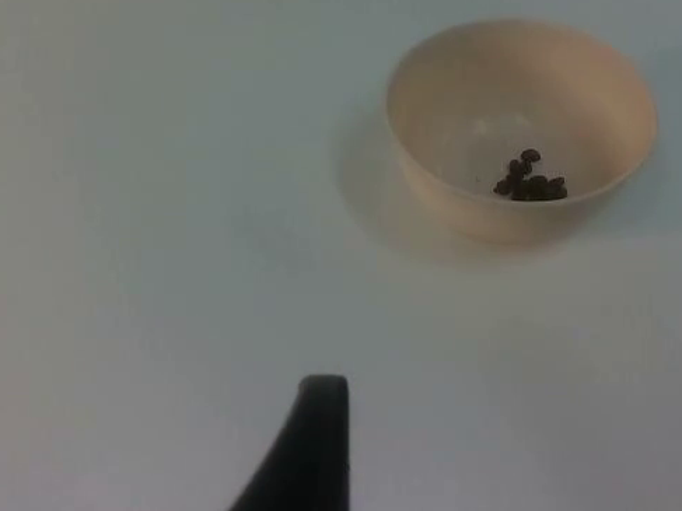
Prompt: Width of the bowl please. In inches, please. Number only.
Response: 5.6

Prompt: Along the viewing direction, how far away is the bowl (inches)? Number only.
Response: 20.9

